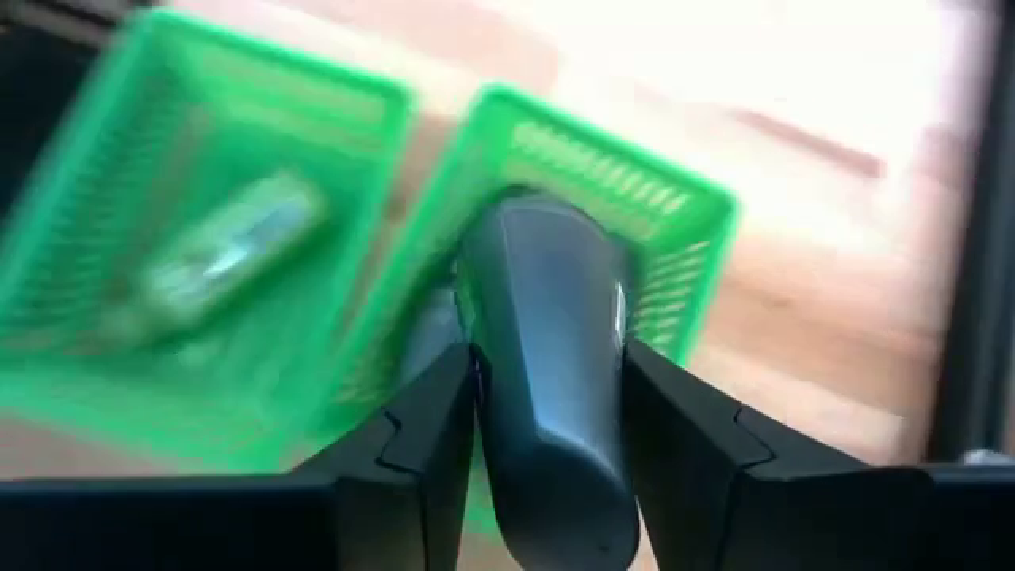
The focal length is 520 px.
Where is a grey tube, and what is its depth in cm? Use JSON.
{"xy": [547, 357], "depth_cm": 8.6}
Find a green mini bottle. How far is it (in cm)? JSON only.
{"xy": [222, 252], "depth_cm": 20.9}
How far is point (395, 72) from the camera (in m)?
0.264
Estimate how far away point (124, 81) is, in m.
0.195
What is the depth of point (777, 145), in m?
0.275
